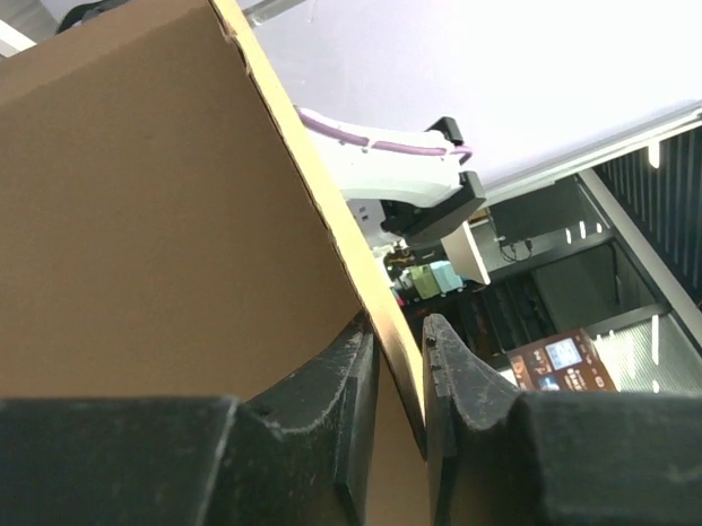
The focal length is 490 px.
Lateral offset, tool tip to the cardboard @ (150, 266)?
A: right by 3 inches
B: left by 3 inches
B
